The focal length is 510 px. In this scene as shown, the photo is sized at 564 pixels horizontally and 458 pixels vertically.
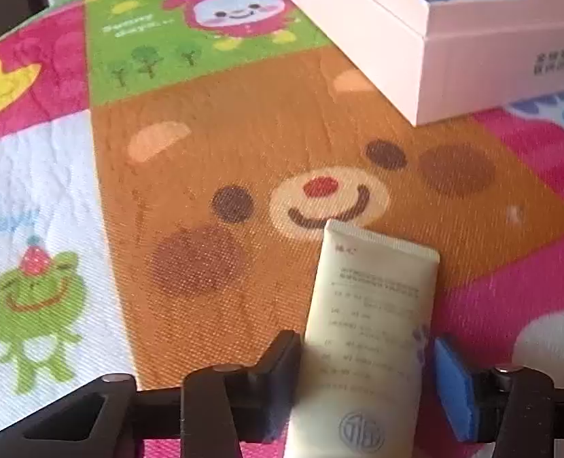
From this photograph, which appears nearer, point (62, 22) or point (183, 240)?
point (183, 240)

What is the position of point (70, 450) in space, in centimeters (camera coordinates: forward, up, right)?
(6.9, -3.4, -3.4)

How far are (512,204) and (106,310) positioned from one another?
178 millimetres

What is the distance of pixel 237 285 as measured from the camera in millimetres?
192

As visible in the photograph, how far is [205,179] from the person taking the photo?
23.7 centimetres

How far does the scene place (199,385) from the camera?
3.75 inches

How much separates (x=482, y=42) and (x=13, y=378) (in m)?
0.255

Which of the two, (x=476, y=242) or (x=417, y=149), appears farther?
(x=417, y=149)

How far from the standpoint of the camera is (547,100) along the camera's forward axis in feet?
0.866

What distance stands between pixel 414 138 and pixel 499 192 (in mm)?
53

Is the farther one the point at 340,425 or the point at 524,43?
the point at 524,43

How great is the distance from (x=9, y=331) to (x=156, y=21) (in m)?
0.279

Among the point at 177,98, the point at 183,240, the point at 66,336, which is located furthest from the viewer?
the point at 177,98

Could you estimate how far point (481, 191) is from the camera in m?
0.216

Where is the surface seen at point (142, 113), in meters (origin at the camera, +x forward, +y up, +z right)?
(0.281, 0.066, -0.082)

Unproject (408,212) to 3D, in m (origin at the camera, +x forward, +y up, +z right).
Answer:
(0.211, 0.007, 0.054)

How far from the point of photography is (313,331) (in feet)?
0.480

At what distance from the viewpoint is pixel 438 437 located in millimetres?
141

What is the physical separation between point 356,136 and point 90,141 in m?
0.147

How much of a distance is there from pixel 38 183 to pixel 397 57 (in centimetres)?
19.8

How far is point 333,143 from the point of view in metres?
0.247

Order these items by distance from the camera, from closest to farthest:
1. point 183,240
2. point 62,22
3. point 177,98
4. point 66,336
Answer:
point 66,336 < point 183,240 < point 177,98 < point 62,22

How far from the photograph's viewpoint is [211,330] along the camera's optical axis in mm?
179
